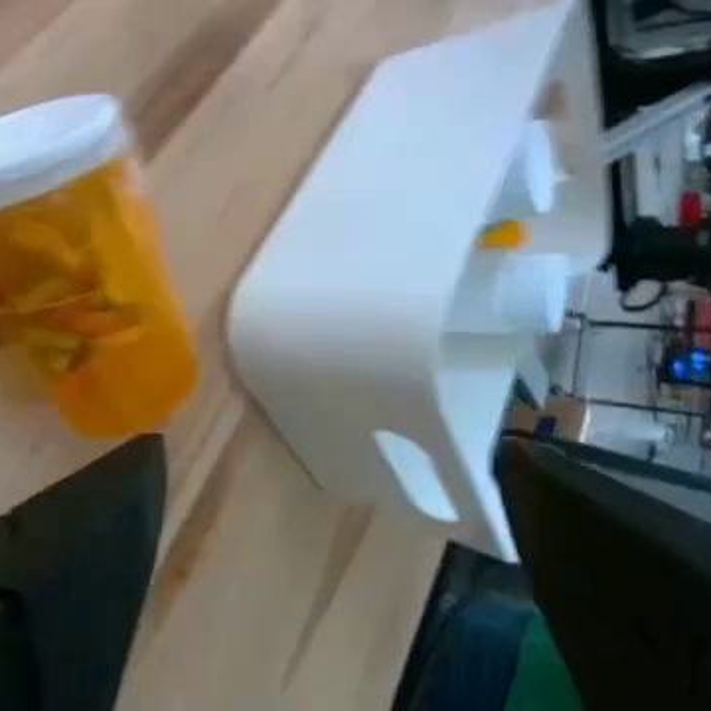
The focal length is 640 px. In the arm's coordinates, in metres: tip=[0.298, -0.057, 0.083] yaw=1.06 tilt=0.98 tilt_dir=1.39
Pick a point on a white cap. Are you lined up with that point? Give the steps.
White cap: pixel (0, 164)
Where the gripper would land if it went straight down: (84, 428)
Gap right in the picture ≈ -0.030 m
Gap up in the picture ≈ 0.053 m
Picture right, in the arm's axes = (cos(yaw), sin(yaw)) = (cos(1.06), sin(1.06)) = (0.489, 0.872)
Picture up, in the arm's axes = (-sin(yaw), cos(yaw)) = (-0.872, 0.489)
Move = gap right * picture right + gap up * picture up = -0.030 * (0.489, 0.872) + 0.053 * (-0.872, 0.489) = (-0.061, 0.000) m
Goal = tip + move = (0.298, -0.057) + (-0.061, 0.000) = (0.237, -0.057) m
Length of the move = sqrt((-0.061)^2 + 0.000^2) = 0.061 m
Lined up (within 0.02 m)? 0.061 >= 0.02, so no
